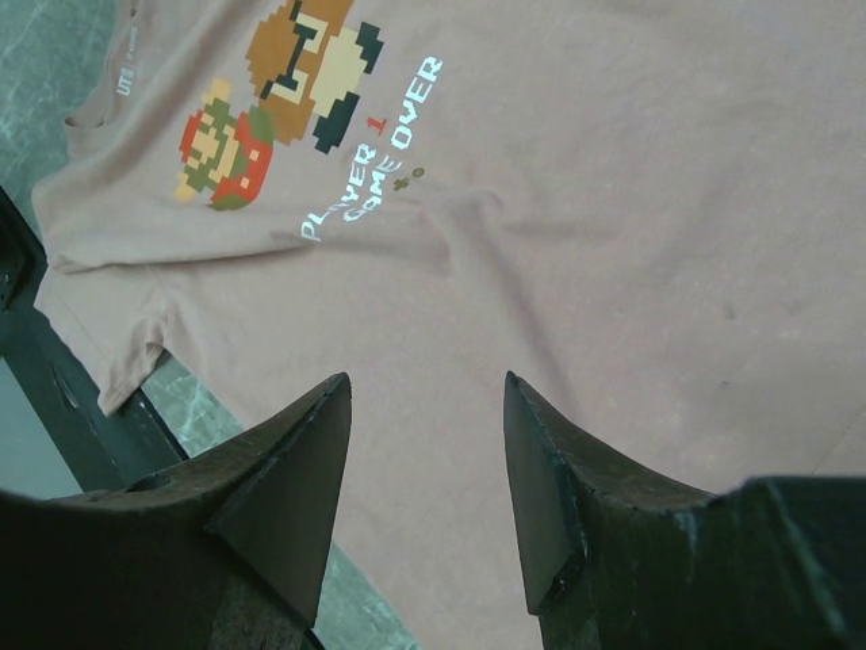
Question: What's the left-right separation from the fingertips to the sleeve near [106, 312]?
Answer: left: 28.7 centimetres

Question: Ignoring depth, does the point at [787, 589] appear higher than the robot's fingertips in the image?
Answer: no

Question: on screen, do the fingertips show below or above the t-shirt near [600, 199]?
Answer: below

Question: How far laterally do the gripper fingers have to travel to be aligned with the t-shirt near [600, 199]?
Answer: right: 8.1 centimetres

